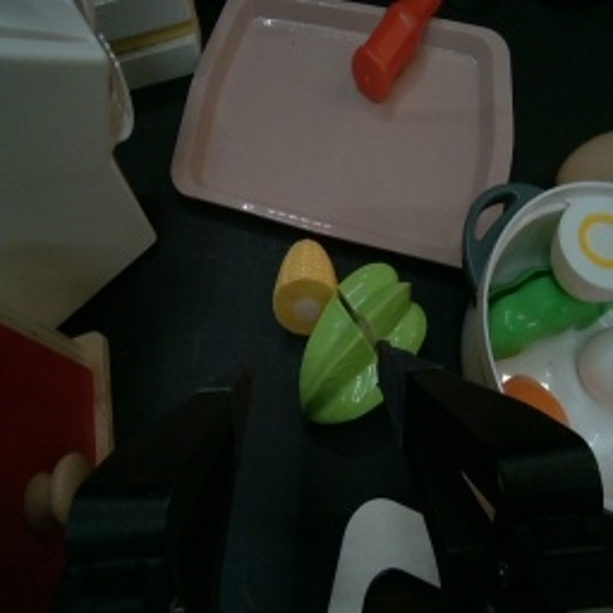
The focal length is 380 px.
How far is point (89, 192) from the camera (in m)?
0.187
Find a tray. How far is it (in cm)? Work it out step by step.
Position in the image: (312, 132)
Endpoints: (191, 80), (510, 157)
Size in pixels = √((510 - 191)² + (157 - 80)²) = 328 px
Real size ≈ 21.9 cm
Distance = focal length × real size / size in pixels = 380 × 21.9 / 328 = 25.4 cm
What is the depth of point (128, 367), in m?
0.223
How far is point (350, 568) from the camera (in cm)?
16.3
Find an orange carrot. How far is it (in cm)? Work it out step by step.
Position in the image: (398, 41)
Endpoints: (375, 30), (413, 55)
Size in pixels = √((413 - 375)² + (55 - 30)²) = 45 px
Real size ≈ 2.9 cm
Distance = focal length × real size / size in pixels = 380 × 2.9 / 45 = 24.5 cm
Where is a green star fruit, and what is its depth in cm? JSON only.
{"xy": [362, 360], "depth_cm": 18.1}
